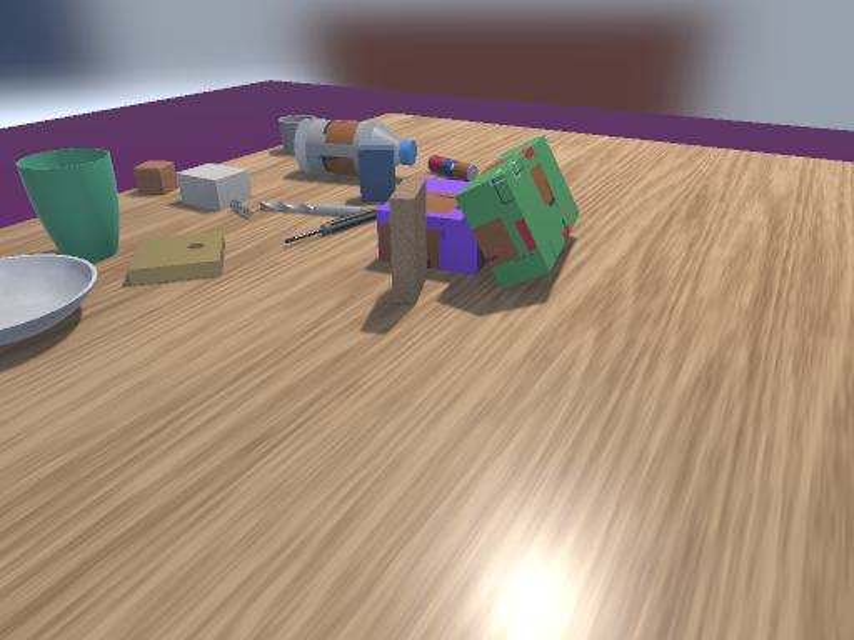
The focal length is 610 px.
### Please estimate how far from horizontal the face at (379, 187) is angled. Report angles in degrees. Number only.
90

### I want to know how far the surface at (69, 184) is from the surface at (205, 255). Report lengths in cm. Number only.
12

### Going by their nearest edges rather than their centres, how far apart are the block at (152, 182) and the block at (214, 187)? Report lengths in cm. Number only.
4

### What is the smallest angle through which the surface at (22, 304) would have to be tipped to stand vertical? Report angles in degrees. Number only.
89

